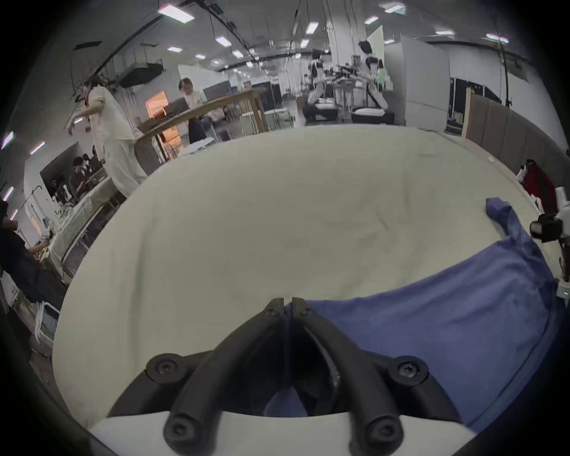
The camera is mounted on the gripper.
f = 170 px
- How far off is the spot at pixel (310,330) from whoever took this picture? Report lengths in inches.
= 2.9
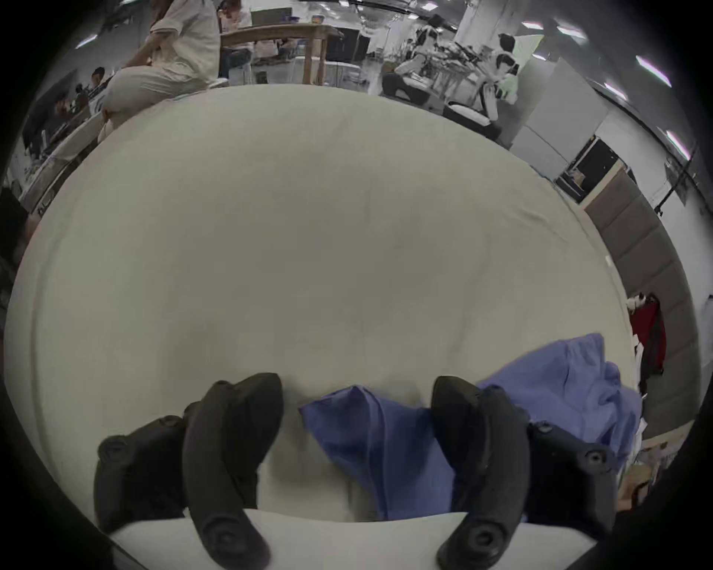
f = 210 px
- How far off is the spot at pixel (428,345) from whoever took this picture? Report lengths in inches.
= 4.9
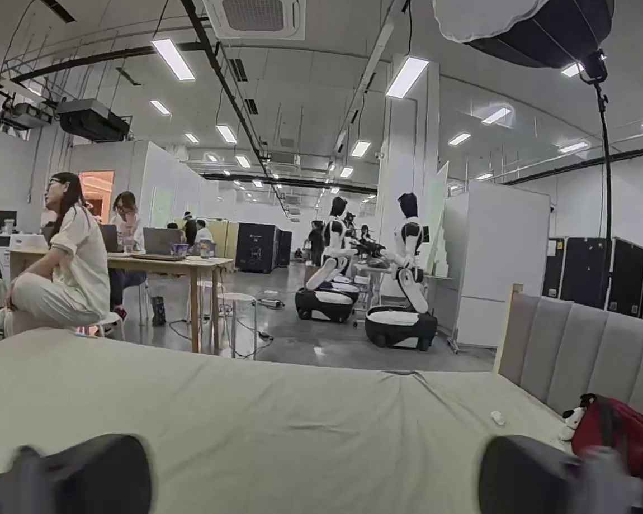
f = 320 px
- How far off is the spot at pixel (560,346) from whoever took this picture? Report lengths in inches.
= 31.6
